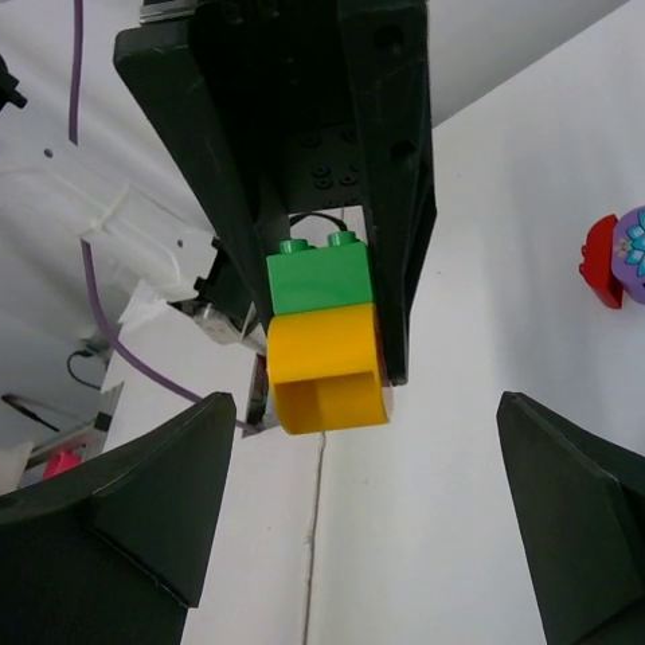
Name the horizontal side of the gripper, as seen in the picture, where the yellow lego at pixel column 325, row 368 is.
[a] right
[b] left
[b] left
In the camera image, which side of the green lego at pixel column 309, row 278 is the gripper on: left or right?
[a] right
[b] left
[a] right
